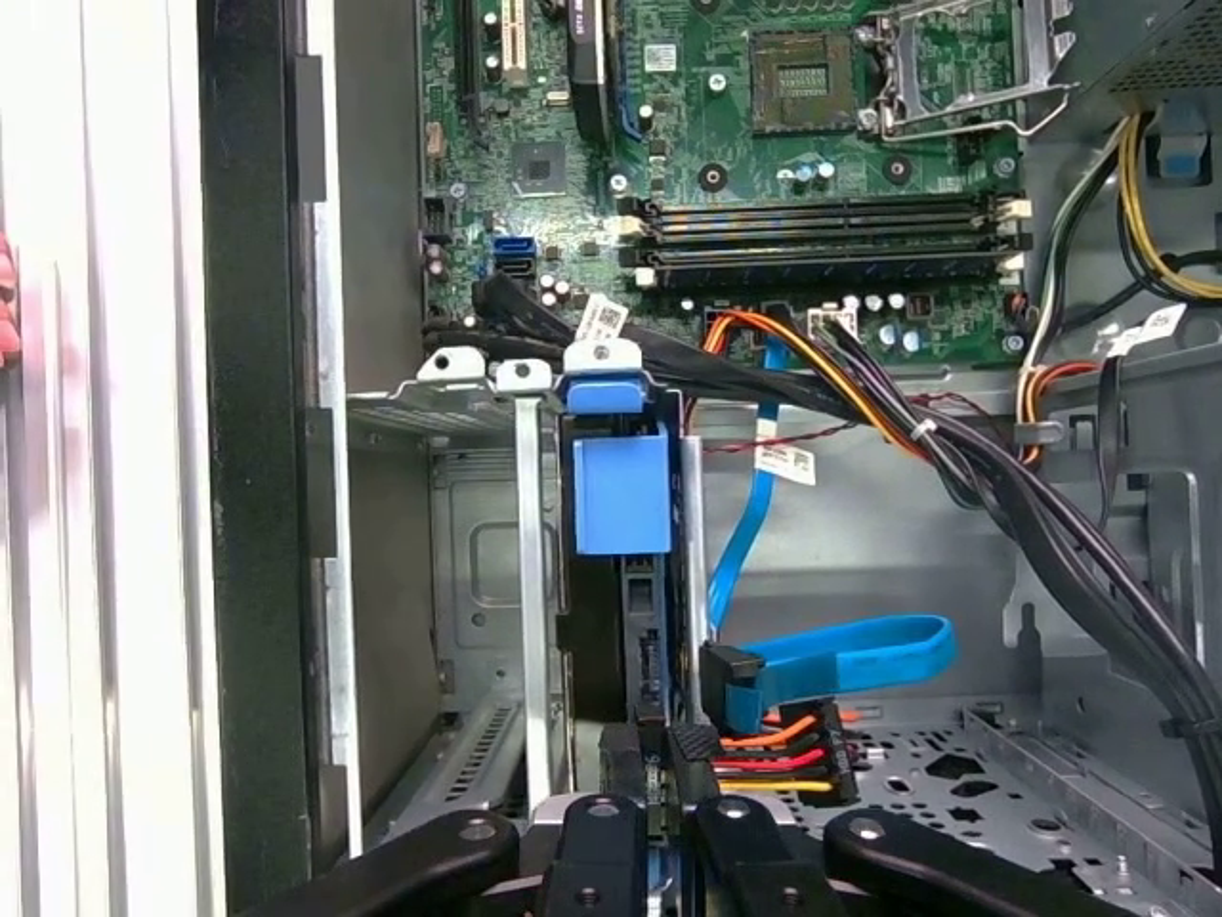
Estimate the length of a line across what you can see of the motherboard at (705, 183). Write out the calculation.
True size: about 24.5 cm
Edges: (426, 183), (1020, 183)
Size in the image = 1020 - 426 = 594 px
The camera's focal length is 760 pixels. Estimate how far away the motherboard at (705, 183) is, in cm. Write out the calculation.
Depth = focal length * true size / size in the image = 760 * 24.5 / 594 = 31.3 cm
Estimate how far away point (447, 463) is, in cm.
32.8
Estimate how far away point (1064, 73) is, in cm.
28.3
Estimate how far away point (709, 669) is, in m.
0.17
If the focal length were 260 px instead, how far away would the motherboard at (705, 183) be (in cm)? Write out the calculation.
Depth = focal length * true size / size in the image = 260 * 24.5 / 594 = 10.7 cm
